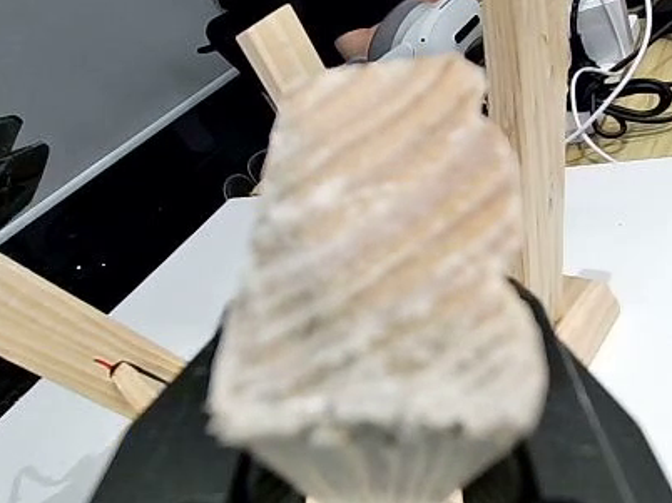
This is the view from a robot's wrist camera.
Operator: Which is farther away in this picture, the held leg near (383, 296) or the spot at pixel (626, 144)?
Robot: The spot at pixel (626, 144)
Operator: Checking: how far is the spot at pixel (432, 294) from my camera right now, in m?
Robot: 0.062 m
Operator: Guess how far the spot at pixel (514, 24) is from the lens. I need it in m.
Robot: 0.170 m
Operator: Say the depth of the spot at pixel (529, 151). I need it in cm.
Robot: 19.9 cm
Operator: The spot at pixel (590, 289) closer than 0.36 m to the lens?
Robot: Yes
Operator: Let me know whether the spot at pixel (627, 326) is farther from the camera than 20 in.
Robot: No
